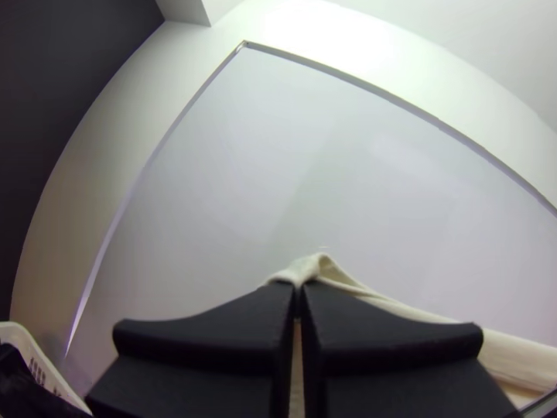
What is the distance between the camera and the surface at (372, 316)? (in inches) 2 inches
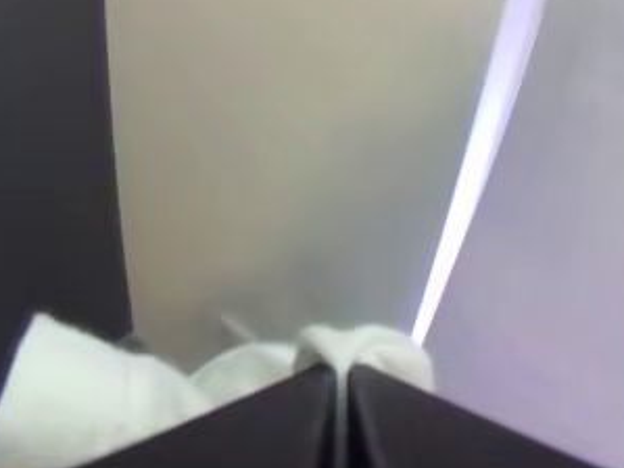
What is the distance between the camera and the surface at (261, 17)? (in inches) 28 inches
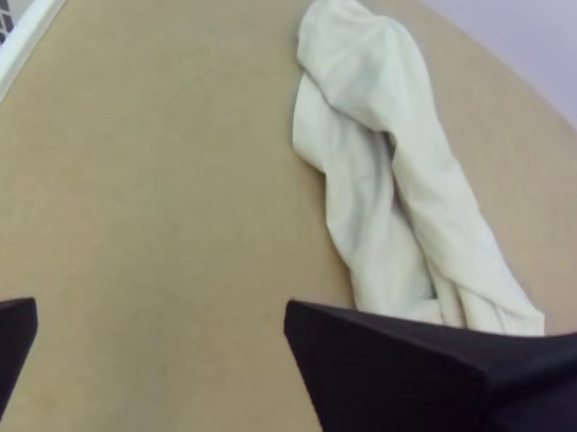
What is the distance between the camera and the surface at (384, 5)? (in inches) 15 inches
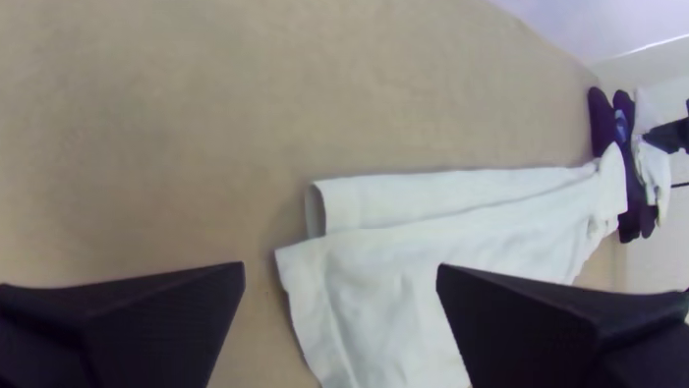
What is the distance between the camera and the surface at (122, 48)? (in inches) 5 inches
